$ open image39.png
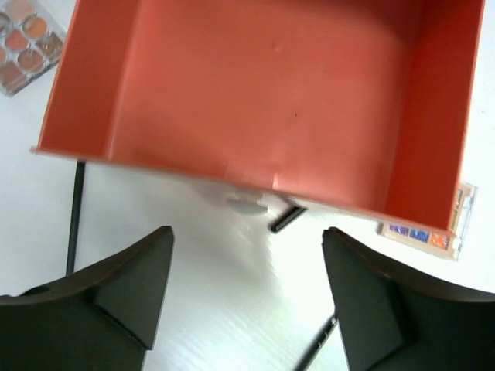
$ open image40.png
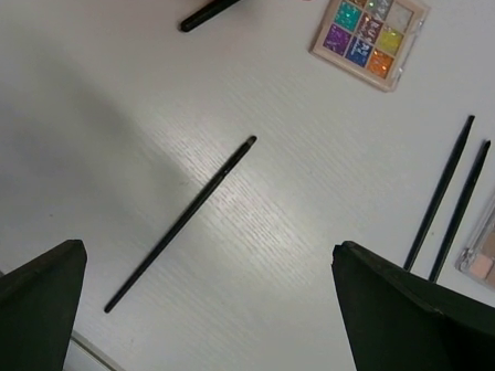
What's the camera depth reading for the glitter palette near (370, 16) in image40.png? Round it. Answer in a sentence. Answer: From where the picture was taken, the glitter palette near (370, 16) in image40.png is about 0.33 meters away.
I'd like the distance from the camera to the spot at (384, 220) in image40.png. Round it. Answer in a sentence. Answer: The spot at (384, 220) in image40.png is at a depth of 0.35 meters.
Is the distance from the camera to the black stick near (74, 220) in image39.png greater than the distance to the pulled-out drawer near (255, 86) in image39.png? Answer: Yes.
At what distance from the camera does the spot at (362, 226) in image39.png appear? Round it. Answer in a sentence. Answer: Measured from the camera, the spot at (362, 226) in image39.png is 0.26 meters away.
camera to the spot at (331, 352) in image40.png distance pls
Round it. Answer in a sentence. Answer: The camera sees the spot at (331, 352) in image40.png at a depth of 0.35 meters.
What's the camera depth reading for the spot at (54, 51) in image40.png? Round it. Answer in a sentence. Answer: The depth at the spot at (54, 51) in image40.png is 0.27 meters.
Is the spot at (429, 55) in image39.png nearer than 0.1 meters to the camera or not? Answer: No.
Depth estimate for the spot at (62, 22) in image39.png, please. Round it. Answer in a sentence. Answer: Along the camera's viewing axis, the spot at (62, 22) in image39.png is 0.26 meters out.
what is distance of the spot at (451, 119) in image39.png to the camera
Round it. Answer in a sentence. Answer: The spot at (451, 119) in image39.png is at a depth of 0.15 meters.
